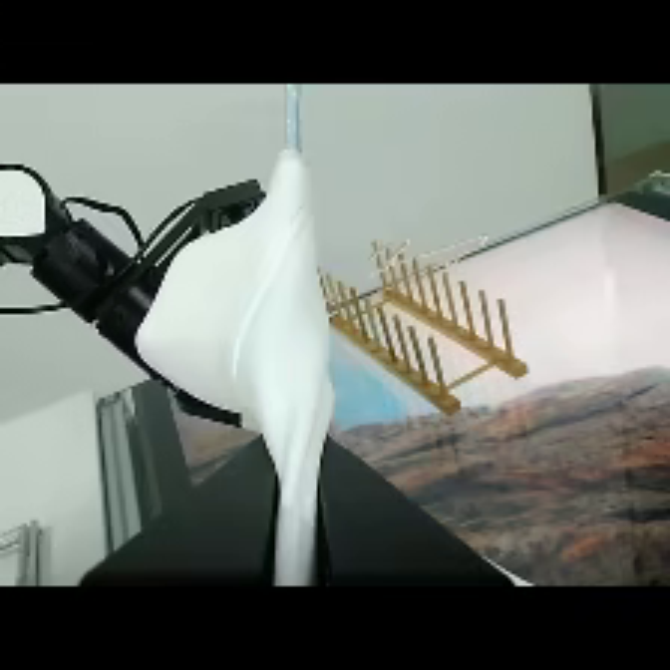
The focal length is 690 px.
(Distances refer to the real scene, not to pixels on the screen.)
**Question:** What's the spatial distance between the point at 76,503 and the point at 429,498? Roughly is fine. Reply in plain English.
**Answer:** Just about 49 cm.

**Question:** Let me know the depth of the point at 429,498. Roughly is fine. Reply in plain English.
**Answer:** Roughly 78 cm from the viewpoint.

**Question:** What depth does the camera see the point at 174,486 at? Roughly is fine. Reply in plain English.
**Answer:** Its depth is about 92 cm.

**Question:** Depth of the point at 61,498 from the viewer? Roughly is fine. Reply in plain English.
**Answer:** The point at 61,498 sits about 97 cm away.

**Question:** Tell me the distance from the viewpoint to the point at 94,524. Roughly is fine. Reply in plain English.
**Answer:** 90 cm, roughly.

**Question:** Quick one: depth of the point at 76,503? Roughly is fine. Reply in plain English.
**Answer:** It's about 95 cm away.

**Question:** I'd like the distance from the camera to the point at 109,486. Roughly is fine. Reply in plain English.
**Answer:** Looks like 96 cm.

